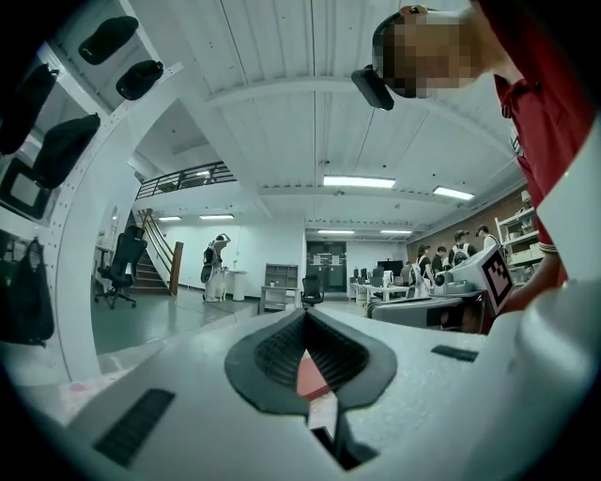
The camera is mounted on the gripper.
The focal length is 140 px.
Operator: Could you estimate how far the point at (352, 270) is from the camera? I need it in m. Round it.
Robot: Estimated at 5.0 m.
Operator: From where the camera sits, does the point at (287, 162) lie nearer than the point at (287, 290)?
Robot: yes
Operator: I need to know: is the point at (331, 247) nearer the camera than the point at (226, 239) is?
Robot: no
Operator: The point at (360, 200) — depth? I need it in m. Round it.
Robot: Around 3.4 m.
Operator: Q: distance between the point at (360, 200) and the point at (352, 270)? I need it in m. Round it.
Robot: 2.7 m
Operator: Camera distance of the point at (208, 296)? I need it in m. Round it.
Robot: The point at (208, 296) sits about 2.8 m away.
